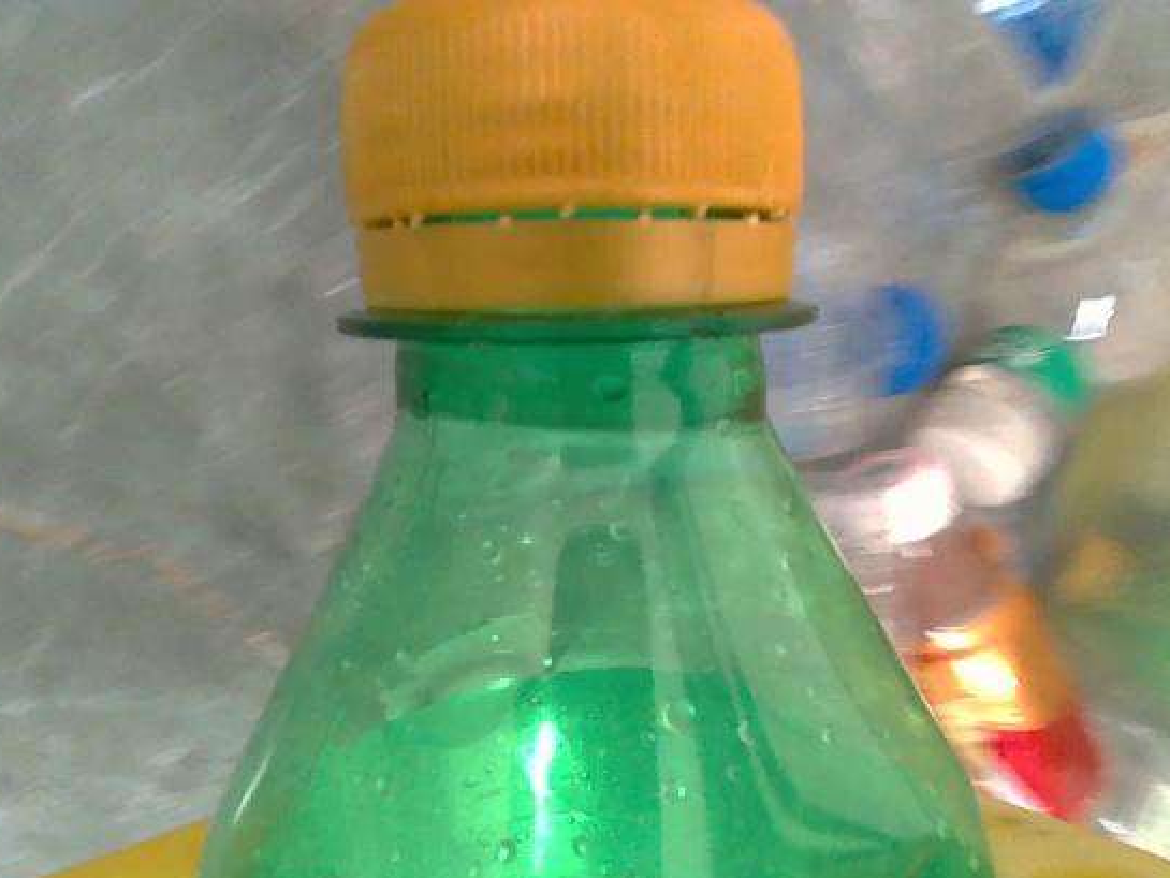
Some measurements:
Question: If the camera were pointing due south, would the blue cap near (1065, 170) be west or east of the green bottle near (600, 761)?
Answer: west

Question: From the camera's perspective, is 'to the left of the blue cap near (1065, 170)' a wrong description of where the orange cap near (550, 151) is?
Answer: no

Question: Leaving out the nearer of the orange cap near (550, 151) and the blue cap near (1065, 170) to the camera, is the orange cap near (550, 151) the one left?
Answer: no

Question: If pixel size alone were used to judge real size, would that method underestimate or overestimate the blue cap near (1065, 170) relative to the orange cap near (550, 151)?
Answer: underestimate

